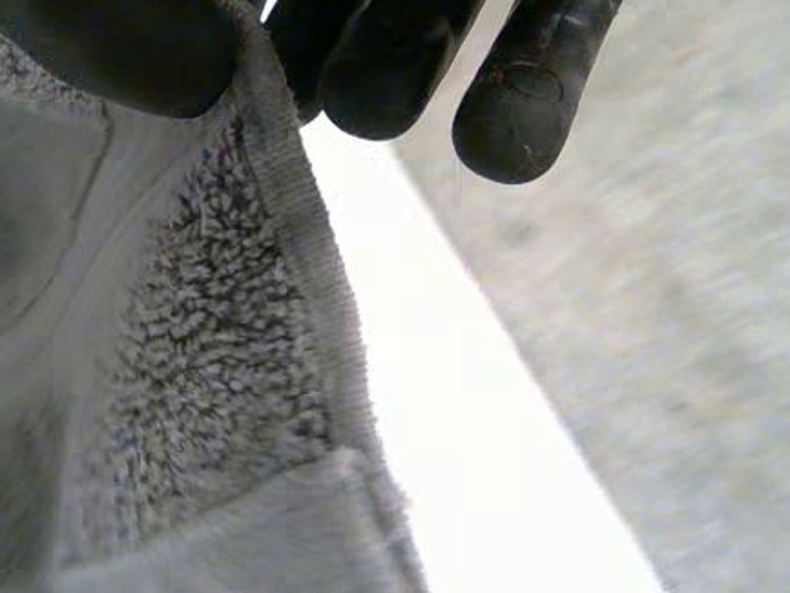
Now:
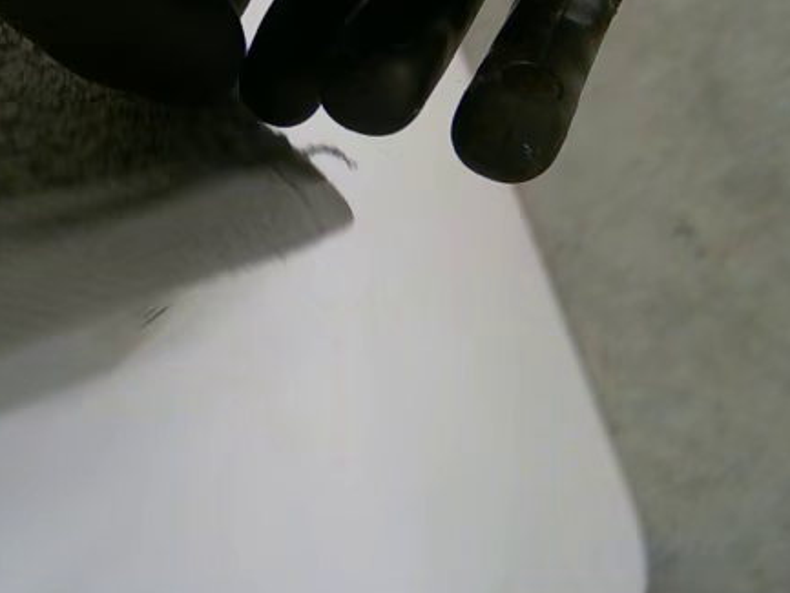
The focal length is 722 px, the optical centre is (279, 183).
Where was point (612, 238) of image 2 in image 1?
[623, 418]
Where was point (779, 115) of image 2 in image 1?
[728, 306]
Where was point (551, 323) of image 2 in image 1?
[590, 501]
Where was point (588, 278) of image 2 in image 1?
[612, 454]
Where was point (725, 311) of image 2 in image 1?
[732, 471]
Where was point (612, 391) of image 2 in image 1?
[658, 553]
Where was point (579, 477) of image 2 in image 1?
out of view
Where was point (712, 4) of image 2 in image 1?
[652, 224]
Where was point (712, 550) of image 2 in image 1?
out of view
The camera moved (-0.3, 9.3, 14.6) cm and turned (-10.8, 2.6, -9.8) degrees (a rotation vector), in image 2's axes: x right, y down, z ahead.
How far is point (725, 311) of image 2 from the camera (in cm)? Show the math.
Match in image 1: (732, 471)
Lens distortion: small
Without the rotation = (732, 471) rotated by (10.8, -2.6, 9.8) degrees = (622, 381)
Parallax in x = 622 - 725 = -103 px
Pixels from centre = 622 - 279 = 343 px
Depth = (focal length · move right - pixels from centre · move ahead) / parallax = (722 · (-0.3) - 343 · 14.6) / (-103) = (-216.6 - 5007.8) / (-103) = -5224.4 / (-103) = 50.7 cm
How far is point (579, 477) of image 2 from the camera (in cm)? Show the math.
Match in image 1: out of view, so can't triangulate
Estimated depth ≈ 51.7 cm
